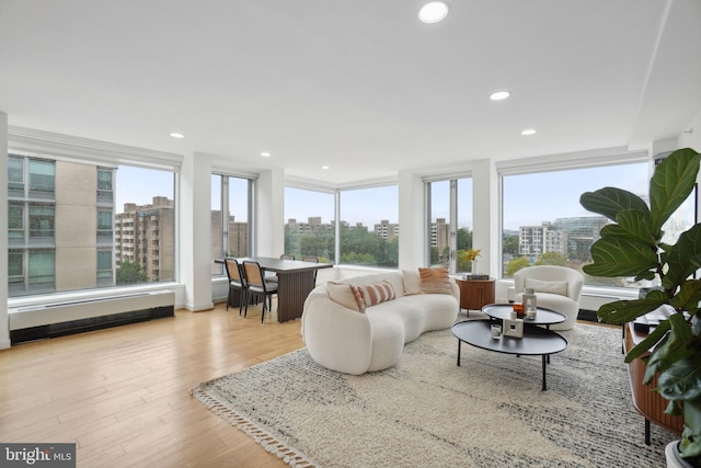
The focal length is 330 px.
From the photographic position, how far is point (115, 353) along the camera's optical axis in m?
3.63

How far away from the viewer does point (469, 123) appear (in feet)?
12.8

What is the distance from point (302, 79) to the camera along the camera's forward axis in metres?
2.80

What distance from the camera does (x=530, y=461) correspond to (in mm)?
1887

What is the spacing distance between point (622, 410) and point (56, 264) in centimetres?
665

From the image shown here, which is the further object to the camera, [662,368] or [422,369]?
[422,369]

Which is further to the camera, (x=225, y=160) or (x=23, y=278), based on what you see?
(x=225, y=160)

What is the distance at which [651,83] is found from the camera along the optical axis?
9.00 feet

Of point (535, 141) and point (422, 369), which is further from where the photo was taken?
point (535, 141)

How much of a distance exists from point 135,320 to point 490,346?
15.8 feet

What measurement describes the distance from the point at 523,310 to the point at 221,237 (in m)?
5.30

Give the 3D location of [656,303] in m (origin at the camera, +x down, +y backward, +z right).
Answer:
(0.27, -1.27, 1.18)

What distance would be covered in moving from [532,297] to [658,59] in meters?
2.35

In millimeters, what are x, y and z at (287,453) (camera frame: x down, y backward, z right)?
(1310, -1973, -377)

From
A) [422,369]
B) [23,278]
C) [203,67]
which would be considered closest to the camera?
[203,67]

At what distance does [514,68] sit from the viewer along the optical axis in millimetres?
2594

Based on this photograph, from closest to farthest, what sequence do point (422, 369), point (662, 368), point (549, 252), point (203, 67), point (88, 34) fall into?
point (662, 368)
point (88, 34)
point (203, 67)
point (422, 369)
point (549, 252)

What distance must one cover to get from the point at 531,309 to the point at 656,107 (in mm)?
2358

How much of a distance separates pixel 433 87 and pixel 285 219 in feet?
17.7

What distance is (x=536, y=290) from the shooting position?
4715 millimetres

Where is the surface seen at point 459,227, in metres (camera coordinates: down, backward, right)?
(-0.13, -6.53, 2.16)

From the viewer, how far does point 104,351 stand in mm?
3699

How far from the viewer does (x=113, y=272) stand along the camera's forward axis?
5223mm
